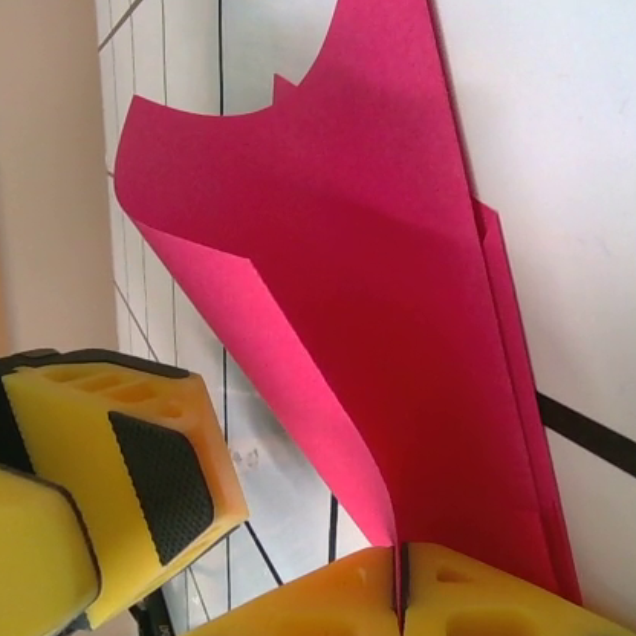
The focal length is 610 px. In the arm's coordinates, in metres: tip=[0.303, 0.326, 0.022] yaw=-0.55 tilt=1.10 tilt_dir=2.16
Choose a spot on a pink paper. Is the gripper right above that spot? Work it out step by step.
Pink paper: pixel (360, 289)
Spot straight below the gripper: (467, 561)
Gap right in the image ≈ -0.018 m
Gap up in the image ≈ 0.045 m
Image right, in the arm's axes = (cos(yaw), sin(yaw)) = (cos(-0.55), sin(-0.55)) = (0.853, -0.523)
Image up, in the arm's axes = (-sin(yaw), cos(yaw)) = (0.523, 0.853)
Move = gap right × image right + gap up × image up = -0.018 × (0.853, -0.523) + 0.045 × (0.523, 0.853) = (0.008, 0.048) m
New position = tip + move = (0.303, 0.326) + (0.008, 0.048) = (0.311, 0.374) m
Length of the move = √(0.008² + 0.048²) = 0.049 m
Lined up (within 0.02 m)? 0.049 ≥ 0.02, so no
